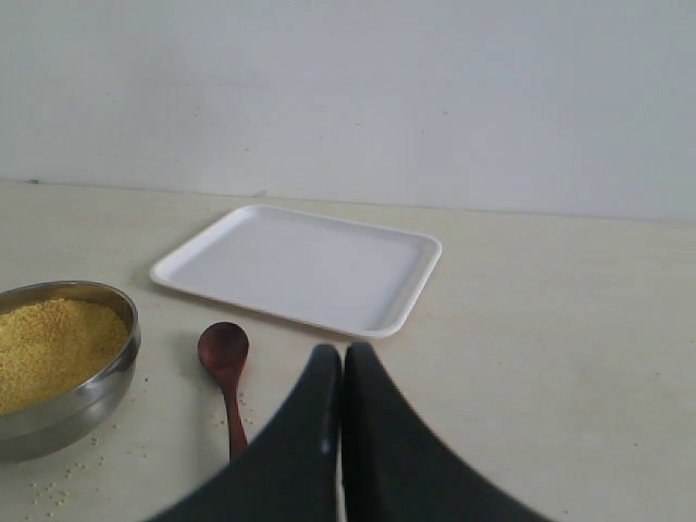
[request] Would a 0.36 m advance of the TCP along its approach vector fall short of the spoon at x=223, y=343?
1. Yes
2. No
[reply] 2
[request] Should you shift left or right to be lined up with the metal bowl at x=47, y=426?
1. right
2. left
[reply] 2
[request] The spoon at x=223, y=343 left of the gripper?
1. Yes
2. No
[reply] 1
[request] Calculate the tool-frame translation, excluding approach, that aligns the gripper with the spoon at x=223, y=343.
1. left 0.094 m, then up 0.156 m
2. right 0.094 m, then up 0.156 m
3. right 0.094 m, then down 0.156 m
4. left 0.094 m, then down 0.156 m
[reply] 4
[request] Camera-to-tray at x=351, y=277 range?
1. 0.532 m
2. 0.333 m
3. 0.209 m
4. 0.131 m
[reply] 1
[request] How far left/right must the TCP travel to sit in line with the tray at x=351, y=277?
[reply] Right 0.011 m.
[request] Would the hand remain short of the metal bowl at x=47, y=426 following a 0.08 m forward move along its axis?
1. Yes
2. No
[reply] 1
